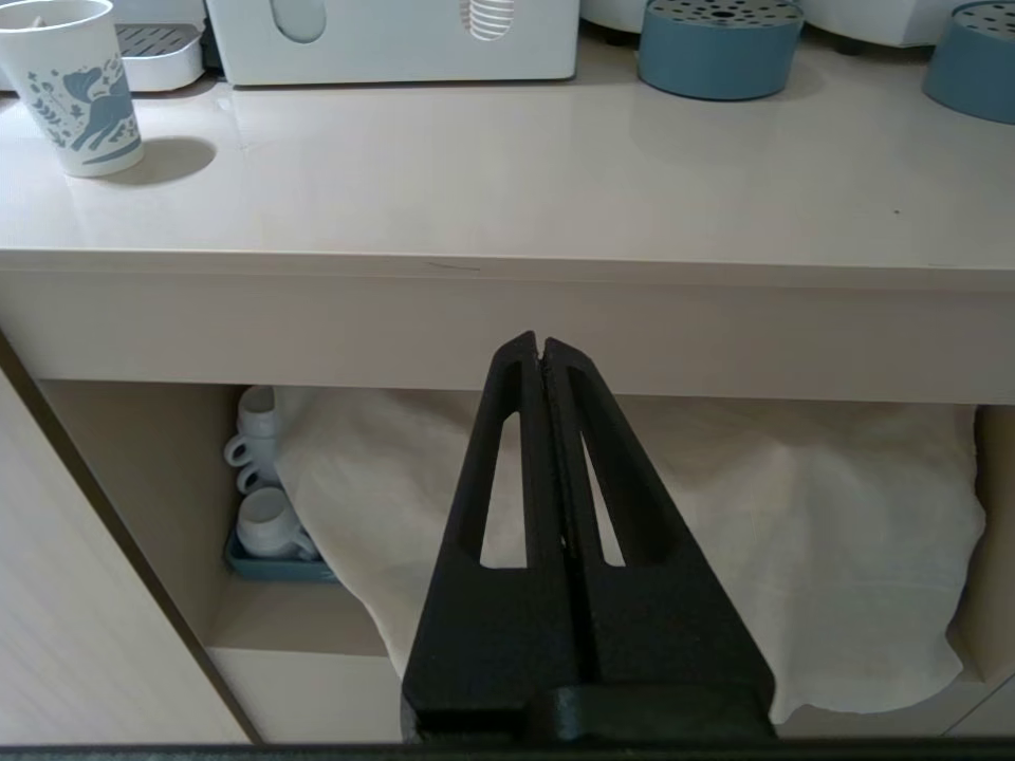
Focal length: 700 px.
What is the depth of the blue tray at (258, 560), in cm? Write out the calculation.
Physical span: about 10.8 cm
Edges: (225, 549), (318, 582)
Span in pixels = sqrt((318 - 225)^2 + (582 - 549)^2) = 99 px
Depth = focal length * physical span / span in pixels = 700 * 10.8 / 99 = 76.4 cm
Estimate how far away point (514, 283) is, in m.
0.377
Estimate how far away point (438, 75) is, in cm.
54.5
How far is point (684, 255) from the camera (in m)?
0.366
